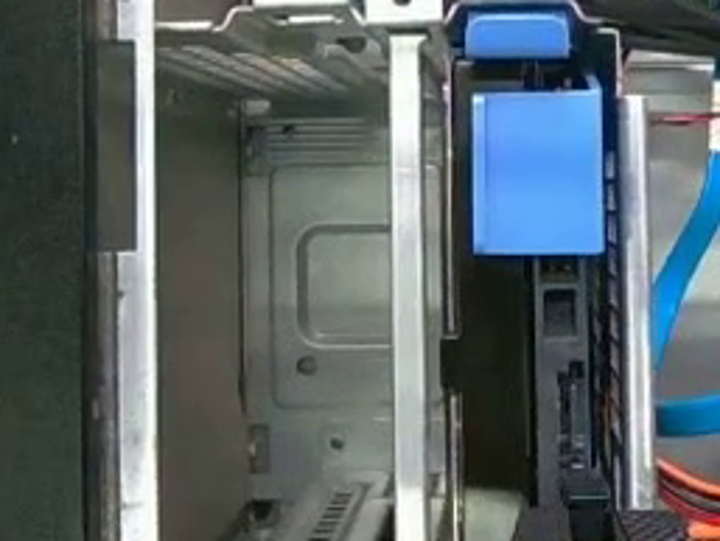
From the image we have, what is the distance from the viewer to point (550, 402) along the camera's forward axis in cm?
18.4

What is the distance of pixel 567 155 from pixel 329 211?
6.48 inches

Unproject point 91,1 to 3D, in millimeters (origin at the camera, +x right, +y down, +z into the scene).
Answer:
(-40, -40, 170)

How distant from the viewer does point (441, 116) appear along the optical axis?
186 millimetres

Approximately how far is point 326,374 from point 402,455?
0.153 meters

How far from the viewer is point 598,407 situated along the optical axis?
187 mm

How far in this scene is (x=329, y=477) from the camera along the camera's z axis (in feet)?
1.110

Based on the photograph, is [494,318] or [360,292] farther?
[360,292]

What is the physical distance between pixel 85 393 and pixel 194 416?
4.18 inches

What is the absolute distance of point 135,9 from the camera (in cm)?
17.3

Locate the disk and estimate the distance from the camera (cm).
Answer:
(539,163), 17.6 cm

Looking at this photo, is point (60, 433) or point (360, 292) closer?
point (60, 433)

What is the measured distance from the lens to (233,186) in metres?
0.327

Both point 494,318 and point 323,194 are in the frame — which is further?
point 323,194

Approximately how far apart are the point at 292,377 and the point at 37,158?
178mm

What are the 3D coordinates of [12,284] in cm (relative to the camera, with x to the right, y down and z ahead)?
(-5.0, 0.2, 17.1)

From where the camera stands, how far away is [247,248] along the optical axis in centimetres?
33.8

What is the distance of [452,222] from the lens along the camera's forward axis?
18.4cm
